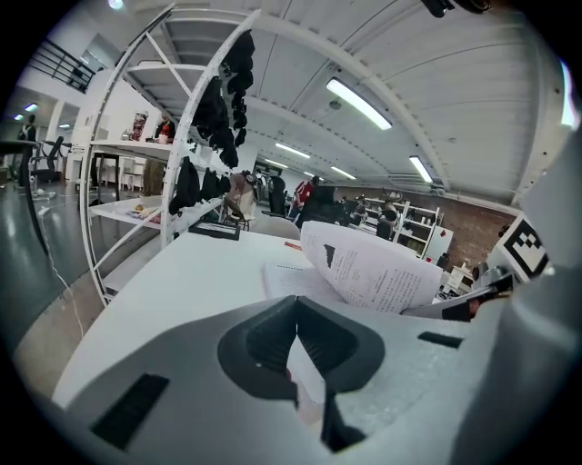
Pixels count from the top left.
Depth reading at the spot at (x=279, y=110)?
about 247.0 cm
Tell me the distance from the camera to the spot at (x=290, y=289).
about 23.5 cm
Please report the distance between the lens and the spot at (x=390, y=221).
about 146.1 cm
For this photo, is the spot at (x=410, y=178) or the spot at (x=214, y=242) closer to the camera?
the spot at (x=214, y=242)
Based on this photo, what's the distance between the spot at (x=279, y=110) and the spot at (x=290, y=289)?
about 354.8 cm
